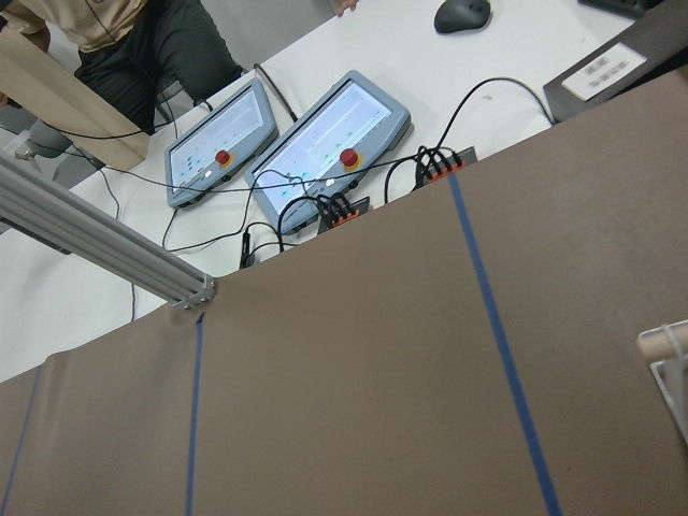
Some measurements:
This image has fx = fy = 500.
<question>Judging by depth only, is point column 30, row 377 nearer to the viewer than point column 478, row 399? Write 1 for yes and 0 for no.</question>
<answer>0</answer>
<question>Please report the distance between the lens and point column 478, row 273. A rough figure will do. Don't use digits.</question>
<answer>Fifty-two centimetres</answer>
<question>Work out how far point column 177, row 304 is from the camera's viewpoint. A rough figure will do. Don't use digits.</question>
<answer>Seventy-two centimetres</answer>
<question>So how far is point column 393, row 209 from point column 478, row 273? A rough figure will do. Don't use digits.</question>
<answer>Fifteen centimetres</answer>
<question>Estimate the camera's range to point column 590, row 27. A rough figure will do. Don't use digits.</question>
<answer>Seventy-two centimetres</answer>
